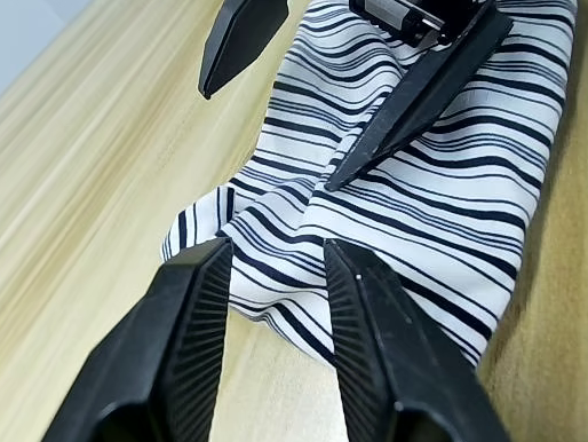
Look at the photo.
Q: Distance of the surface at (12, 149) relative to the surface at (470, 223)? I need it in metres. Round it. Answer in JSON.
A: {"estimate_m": 0.57}
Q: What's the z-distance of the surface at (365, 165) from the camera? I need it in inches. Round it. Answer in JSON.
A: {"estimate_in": 5}
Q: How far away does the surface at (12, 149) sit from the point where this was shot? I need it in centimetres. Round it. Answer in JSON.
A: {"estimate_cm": 47}
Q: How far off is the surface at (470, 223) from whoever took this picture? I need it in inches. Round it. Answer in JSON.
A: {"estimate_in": 5}
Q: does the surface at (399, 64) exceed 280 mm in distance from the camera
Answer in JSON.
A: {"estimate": false}
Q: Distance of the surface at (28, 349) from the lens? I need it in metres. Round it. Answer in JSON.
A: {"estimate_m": 0.22}
